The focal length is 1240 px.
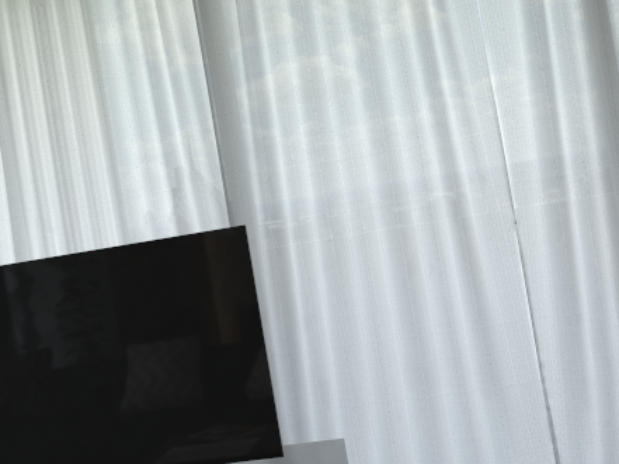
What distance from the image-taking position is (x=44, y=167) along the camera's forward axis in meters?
5.22

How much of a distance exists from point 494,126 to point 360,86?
548 mm

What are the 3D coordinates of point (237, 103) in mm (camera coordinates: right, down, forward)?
(-293, -527, 5066)

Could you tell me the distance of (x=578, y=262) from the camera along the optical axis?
4921 millimetres

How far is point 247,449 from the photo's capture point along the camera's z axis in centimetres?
373

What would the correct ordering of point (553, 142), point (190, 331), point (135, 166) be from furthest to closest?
point (135, 166), point (553, 142), point (190, 331)

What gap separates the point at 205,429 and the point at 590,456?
1.82 meters

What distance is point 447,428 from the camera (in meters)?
4.99

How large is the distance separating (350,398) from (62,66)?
184cm

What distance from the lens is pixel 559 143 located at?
486cm

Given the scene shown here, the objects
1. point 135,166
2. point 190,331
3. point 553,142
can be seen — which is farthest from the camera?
point 135,166

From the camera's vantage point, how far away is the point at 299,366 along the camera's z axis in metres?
5.05

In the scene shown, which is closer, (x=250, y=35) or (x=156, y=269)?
(x=156, y=269)

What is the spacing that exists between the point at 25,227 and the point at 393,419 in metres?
1.73

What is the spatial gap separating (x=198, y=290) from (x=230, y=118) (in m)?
1.46

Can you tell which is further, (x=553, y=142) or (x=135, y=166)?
(x=135, y=166)

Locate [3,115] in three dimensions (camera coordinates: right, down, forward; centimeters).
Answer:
(-129, -49, 514)

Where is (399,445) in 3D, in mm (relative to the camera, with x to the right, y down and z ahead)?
(350, 845, 4995)

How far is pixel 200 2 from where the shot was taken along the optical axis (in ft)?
16.6

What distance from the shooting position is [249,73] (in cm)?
497

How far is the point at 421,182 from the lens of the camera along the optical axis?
16.2 feet

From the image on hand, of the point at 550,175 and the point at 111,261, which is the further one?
the point at 550,175

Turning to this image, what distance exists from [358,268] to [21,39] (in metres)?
1.72
